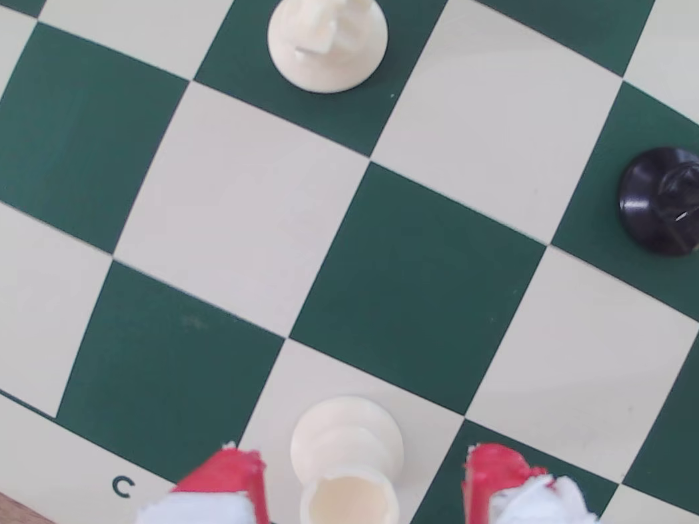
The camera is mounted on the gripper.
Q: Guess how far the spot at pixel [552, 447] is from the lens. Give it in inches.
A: 5.7 in
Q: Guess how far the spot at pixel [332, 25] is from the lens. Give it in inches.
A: 4.1 in
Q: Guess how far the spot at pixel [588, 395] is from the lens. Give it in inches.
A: 5.7 in
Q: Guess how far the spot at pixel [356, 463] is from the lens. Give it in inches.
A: 5.1 in
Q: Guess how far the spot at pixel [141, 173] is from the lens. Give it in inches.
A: 5.4 in
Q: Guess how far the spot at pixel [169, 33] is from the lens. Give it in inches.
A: 5.3 in
